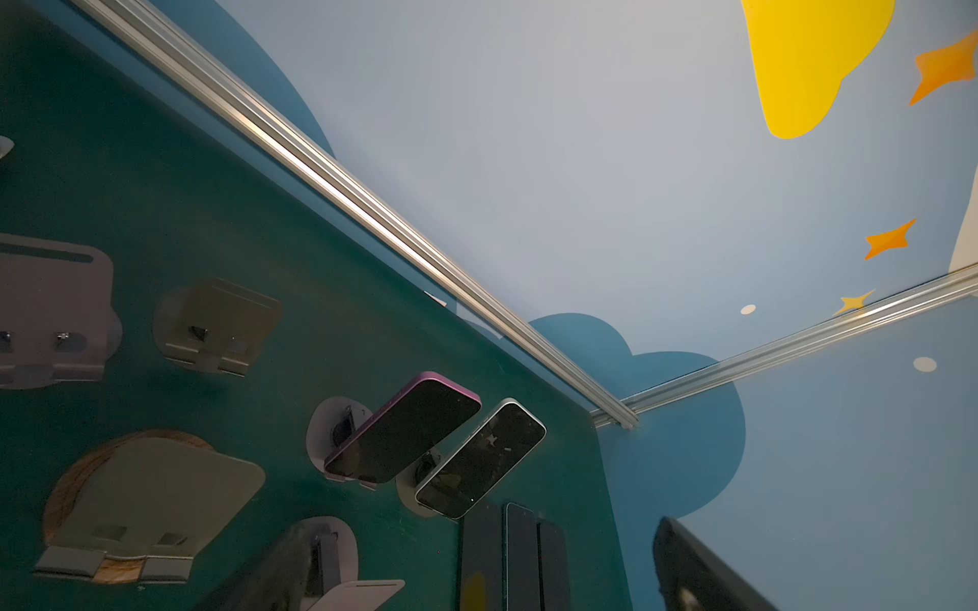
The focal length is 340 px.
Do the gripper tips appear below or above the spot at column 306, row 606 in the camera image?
The gripper tips appear above the spot at column 306, row 606 in the camera image.
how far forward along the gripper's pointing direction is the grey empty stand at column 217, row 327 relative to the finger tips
177 mm.
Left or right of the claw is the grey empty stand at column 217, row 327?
Left, judging by the image.
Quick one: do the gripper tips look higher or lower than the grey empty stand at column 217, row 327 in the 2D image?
The gripper tips are lower in the 2D image.
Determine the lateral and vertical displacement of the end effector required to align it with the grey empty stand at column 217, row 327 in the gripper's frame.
It's 198 mm left and 21 mm down.
